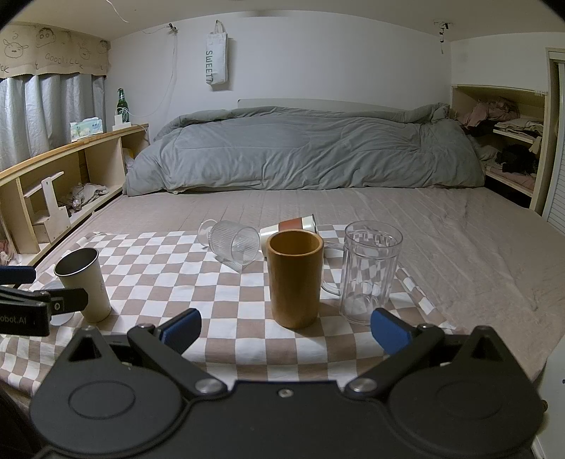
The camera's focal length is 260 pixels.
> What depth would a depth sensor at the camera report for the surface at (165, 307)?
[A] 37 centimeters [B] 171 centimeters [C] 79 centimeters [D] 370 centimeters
A
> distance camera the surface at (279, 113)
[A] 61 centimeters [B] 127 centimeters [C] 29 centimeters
B
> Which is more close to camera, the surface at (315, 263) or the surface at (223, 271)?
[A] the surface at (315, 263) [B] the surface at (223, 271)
A
